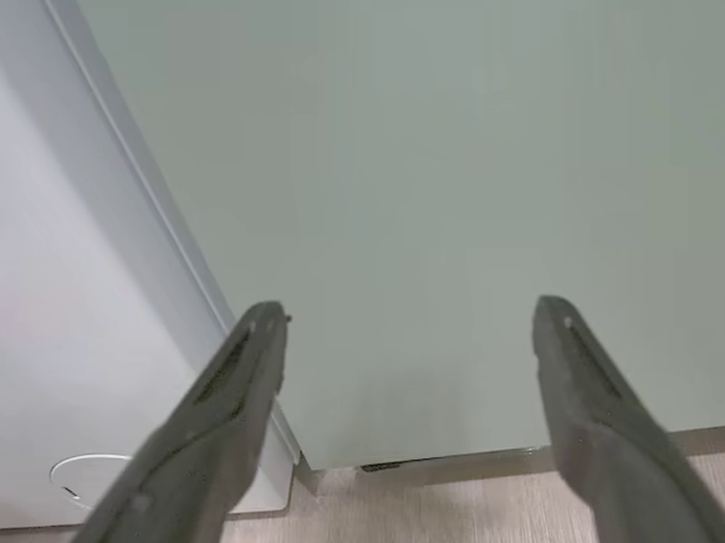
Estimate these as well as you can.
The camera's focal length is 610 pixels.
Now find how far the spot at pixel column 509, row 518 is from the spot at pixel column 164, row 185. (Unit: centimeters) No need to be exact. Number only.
39
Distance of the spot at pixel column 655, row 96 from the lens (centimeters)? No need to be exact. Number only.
25
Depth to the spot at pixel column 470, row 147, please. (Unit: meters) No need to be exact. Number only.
0.27
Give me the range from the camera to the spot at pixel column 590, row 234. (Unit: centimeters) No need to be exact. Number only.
30
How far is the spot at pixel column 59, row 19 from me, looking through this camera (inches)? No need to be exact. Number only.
9
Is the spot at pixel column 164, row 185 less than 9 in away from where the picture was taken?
No.
